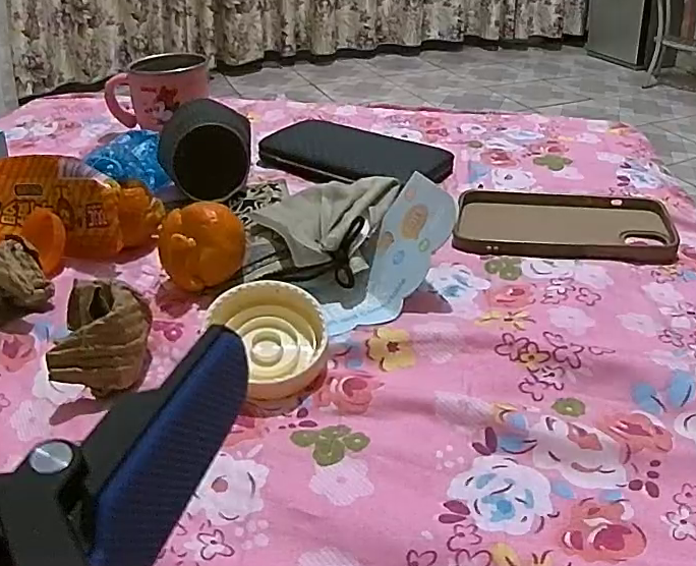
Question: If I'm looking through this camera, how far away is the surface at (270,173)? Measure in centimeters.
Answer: 50.2 cm

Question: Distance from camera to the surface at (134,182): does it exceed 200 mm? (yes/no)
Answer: yes

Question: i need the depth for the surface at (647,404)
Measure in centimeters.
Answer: 26.3 cm

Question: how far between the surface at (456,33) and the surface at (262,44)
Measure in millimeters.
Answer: 955 mm

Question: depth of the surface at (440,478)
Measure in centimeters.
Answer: 24.2 cm

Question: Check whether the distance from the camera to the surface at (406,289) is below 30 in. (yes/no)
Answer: yes

